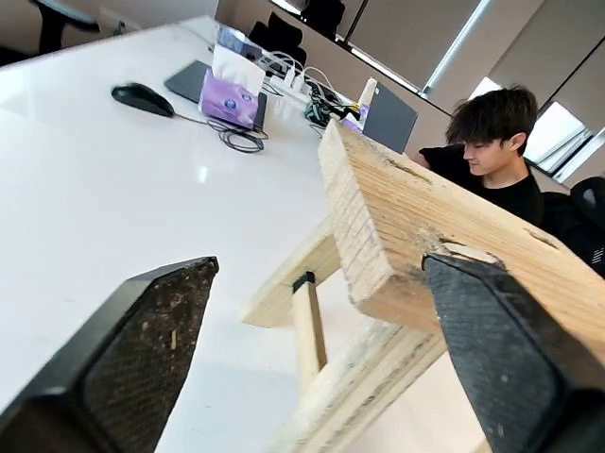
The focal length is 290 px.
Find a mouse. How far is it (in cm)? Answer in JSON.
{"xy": [135, 94], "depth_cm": 54.9}
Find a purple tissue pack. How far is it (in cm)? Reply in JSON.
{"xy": [225, 101], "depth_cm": 63.9}
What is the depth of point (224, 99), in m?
0.637
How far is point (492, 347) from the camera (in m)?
0.064
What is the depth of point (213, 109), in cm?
63.9
